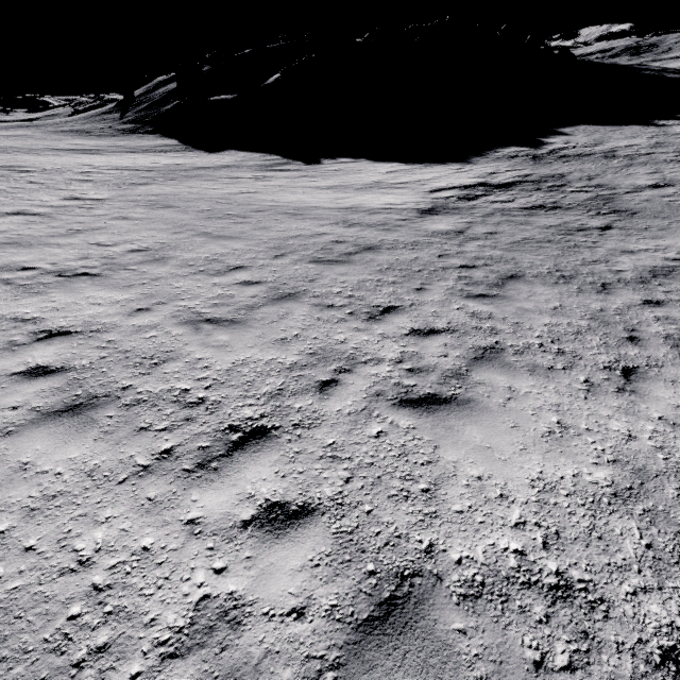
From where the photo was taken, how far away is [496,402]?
4.72m

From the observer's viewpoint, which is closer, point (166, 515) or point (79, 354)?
point (166, 515)

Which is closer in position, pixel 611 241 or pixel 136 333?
pixel 136 333

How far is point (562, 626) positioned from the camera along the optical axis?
8.27 ft

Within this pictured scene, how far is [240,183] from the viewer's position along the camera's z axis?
2077 cm

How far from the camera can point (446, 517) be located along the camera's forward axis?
125 inches

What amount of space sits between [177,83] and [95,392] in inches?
3113

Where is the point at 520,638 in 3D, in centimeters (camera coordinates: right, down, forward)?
(129, 214, 244)

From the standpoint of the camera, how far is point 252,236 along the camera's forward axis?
11188mm

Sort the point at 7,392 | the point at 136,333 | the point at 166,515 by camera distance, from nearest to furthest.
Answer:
the point at 166,515, the point at 7,392, the point at 136,333

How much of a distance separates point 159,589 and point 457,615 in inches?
87.7

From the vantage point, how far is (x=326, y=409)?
438cm

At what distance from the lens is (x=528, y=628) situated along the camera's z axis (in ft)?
8.18

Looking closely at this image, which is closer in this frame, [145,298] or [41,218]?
[145,298]

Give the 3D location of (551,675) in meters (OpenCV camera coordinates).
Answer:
(1.42, 2.25, 2.29)

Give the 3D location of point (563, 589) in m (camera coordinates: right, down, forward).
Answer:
(1.79, 2.00, 2.73)

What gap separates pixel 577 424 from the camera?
442cm

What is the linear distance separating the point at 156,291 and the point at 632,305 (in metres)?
10.5

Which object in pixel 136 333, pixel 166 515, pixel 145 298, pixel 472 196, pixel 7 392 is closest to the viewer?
pixel 166 515

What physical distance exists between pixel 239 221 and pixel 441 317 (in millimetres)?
9166

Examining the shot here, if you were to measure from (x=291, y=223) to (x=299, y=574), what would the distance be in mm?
11928

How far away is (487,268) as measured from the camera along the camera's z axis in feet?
30.6

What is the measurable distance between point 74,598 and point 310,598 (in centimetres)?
170
